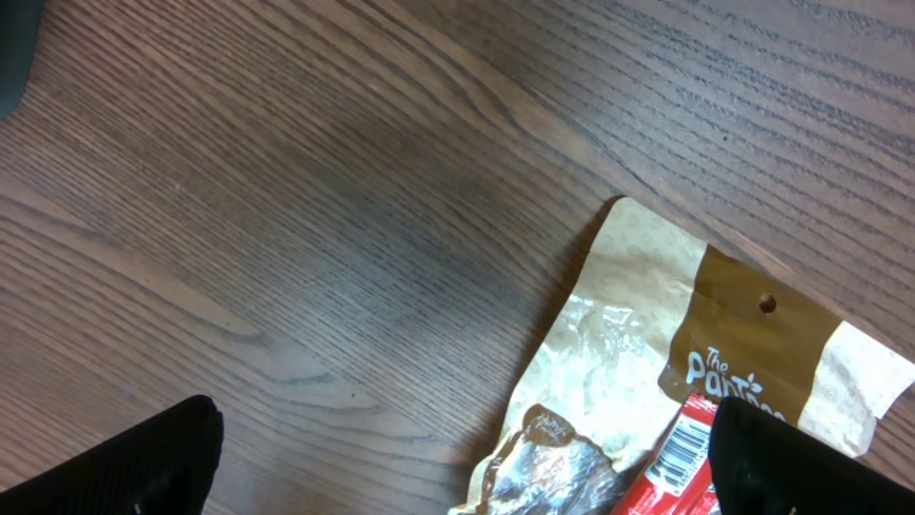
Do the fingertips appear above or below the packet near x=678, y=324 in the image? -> below
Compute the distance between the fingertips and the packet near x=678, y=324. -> about 5 inches
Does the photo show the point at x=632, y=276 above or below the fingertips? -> above
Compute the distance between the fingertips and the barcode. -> about 5 inches
